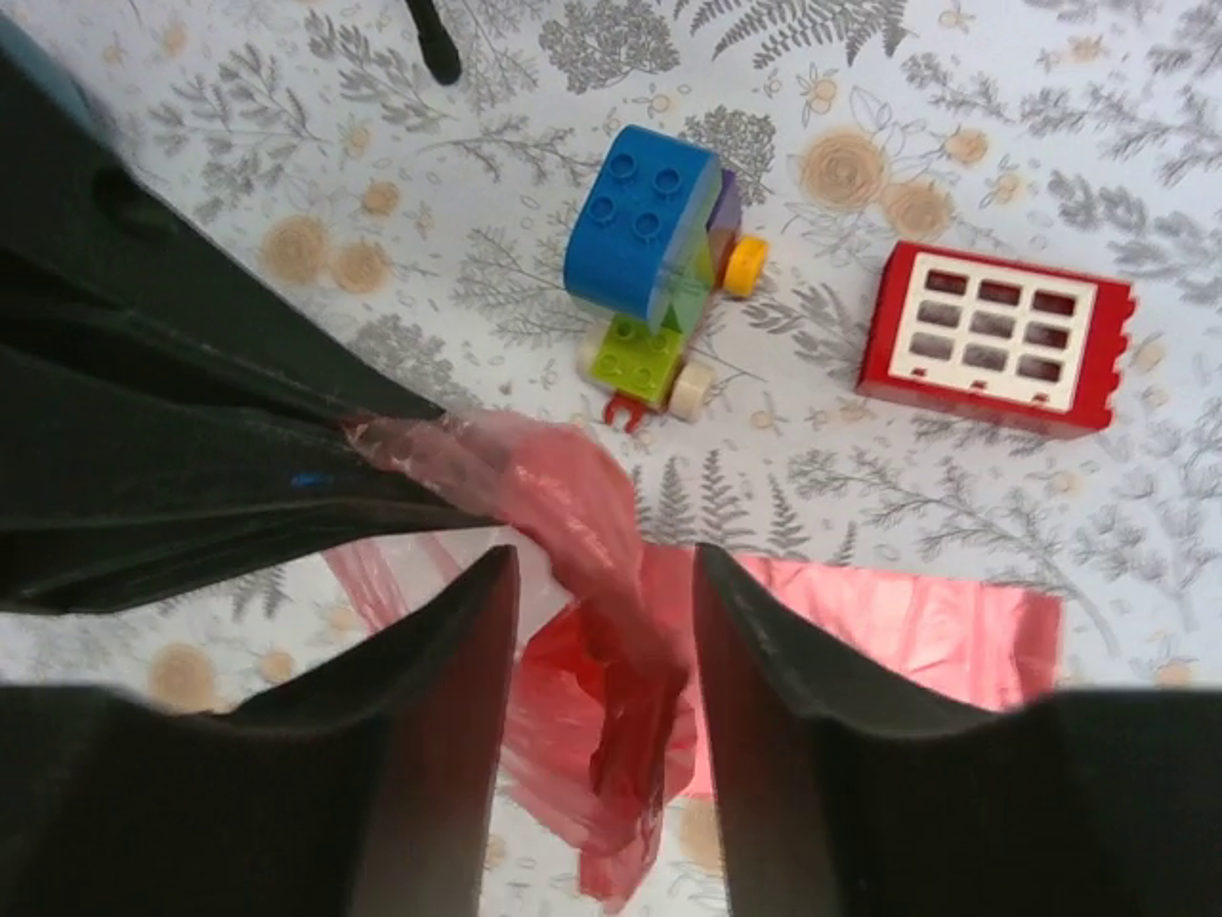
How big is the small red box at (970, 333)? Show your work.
Real span ≈ 9.8 cm
Edge pixels: (875, 314), (1116, 364)
Span in pixels = √((1116 − 875)² + (364 − 314)²) = 246 px
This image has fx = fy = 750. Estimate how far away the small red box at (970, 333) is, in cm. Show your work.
Distance = focal length × real span / span in pixels = 750 × 9.8 / 246 = 29.9 cm
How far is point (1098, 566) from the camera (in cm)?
32.7
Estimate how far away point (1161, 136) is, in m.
0.339
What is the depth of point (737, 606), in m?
0.110
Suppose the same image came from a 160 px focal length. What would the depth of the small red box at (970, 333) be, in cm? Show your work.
Distance = focal length × real span / span in pixels = 160 × 9.8 / 246 = 6.4 cm
